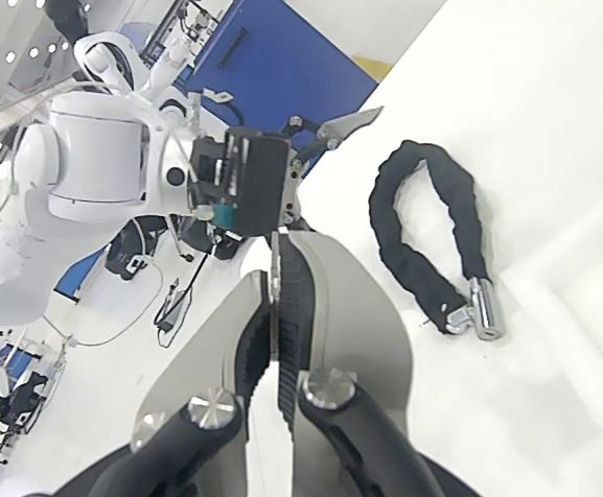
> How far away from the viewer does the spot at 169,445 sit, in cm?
7.4 cm
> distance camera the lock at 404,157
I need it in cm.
59.1 cm
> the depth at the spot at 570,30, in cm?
50.9 cm
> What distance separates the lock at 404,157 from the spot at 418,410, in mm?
317 mm
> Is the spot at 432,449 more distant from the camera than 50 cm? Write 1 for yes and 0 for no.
0
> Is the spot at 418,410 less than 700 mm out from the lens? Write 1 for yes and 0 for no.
1
